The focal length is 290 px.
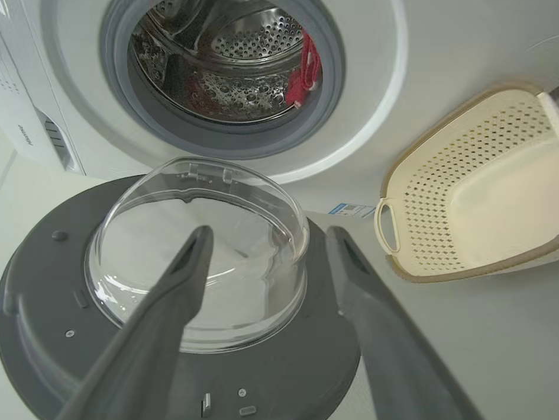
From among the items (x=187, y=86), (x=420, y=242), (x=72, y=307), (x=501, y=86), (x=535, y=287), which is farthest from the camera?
(x=187, y=86)

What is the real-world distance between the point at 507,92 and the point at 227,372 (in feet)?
1.46

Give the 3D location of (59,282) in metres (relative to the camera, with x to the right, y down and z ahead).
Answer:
(-0.210, 0.070, 0.261)

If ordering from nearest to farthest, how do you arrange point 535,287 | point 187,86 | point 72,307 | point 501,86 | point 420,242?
point 72,307
point 501,86
point 535,287
point 420,242
point 187,86

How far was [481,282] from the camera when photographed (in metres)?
0.49

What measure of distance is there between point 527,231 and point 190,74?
67.6 cm

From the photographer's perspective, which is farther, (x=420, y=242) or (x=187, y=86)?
(x=187, y=86)

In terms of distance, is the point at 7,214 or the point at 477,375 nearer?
the point at 477,375

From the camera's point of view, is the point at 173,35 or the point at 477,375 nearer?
the point at 477,375

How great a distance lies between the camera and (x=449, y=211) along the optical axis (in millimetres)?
548

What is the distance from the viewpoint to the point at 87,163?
1.676 ft

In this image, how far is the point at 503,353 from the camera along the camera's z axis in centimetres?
43.5

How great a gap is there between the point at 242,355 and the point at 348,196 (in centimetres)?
44.7

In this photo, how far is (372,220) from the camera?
0.75 metres

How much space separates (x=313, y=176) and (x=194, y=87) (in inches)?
12.77

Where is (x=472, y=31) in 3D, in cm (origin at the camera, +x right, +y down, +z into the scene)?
(20.9, -19.4, 32.0)

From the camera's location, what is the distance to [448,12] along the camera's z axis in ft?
0.99

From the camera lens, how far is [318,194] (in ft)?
2.06

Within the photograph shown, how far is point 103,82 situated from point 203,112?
0.648 ft

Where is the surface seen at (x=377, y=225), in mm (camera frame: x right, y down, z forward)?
(166, 27, 511)

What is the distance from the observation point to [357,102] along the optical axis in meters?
0.43

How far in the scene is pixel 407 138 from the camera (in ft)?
1.56
